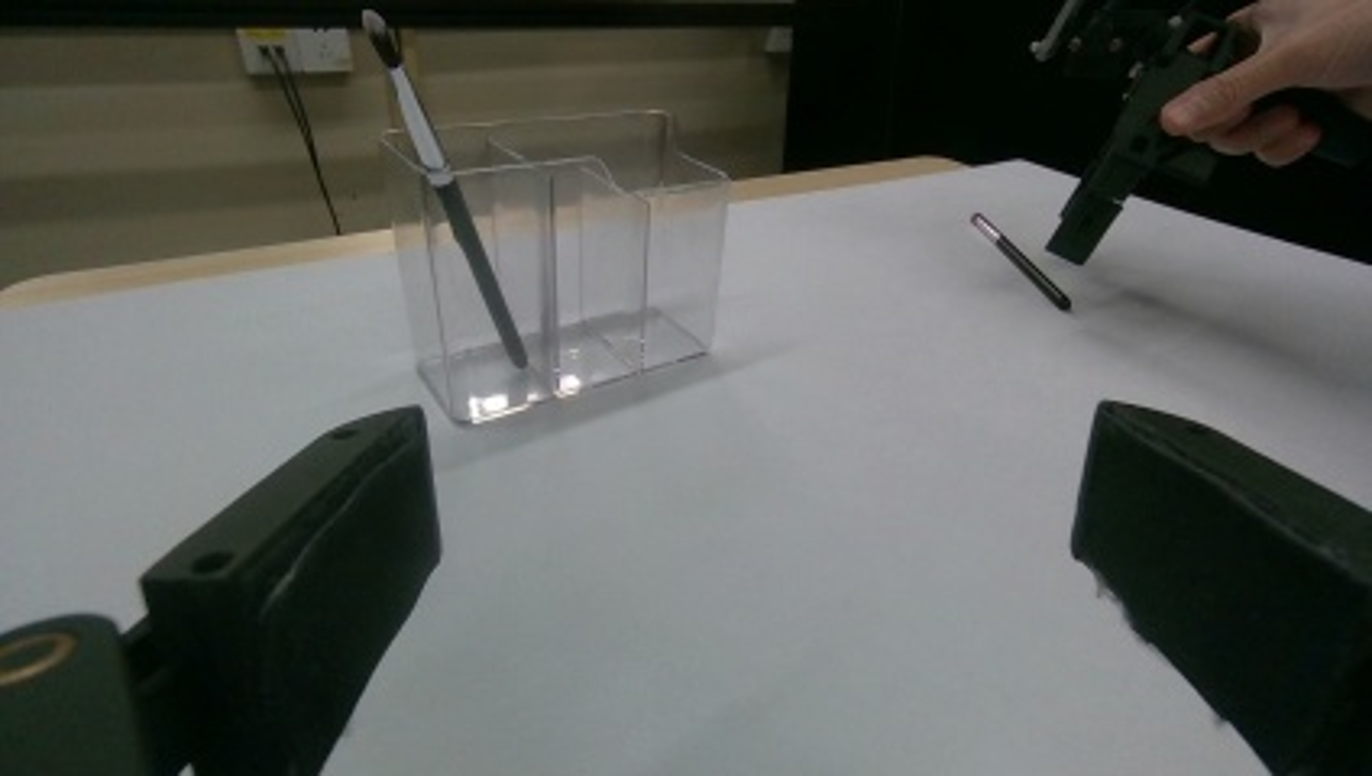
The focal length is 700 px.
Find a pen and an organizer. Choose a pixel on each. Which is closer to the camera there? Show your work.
Pen: pixel (441, 176), depth ≈ 22.4 cm
Organizer: pixel (597, 208), depth ≈ 26.1 cm
Compare the depths: 22.4 < 26.1
Answer: pen
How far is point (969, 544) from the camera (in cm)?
24.3
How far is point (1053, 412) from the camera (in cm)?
31.8
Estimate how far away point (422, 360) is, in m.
0.29
